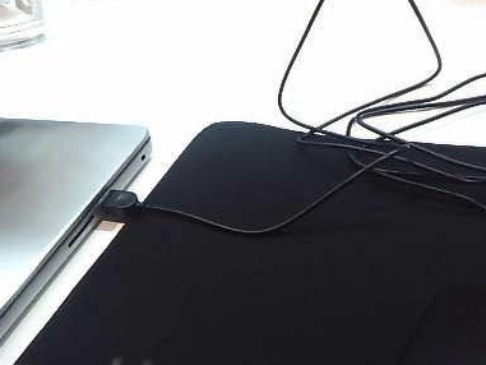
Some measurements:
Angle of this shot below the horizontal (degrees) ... 37 degrees
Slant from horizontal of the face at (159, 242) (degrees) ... 1 degree
